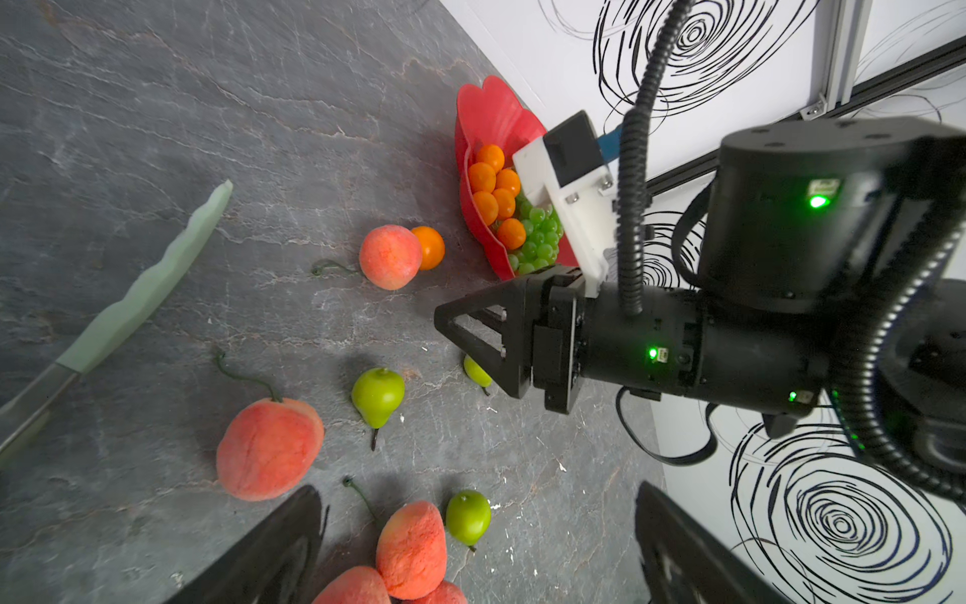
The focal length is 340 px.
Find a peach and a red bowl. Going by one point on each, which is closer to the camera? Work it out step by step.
Peach: pixel (410, 550), depth: about 17.8 cm
Red bowl: pixel (494, 120), depth: about 39.3 cm
Depths: 17.8 < 39.3
Closer: peach
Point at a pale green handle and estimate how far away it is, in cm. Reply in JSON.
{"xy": [122, 317], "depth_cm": 12.1}
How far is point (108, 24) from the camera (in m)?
0.163
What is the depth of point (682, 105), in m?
0.641
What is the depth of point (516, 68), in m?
0.550
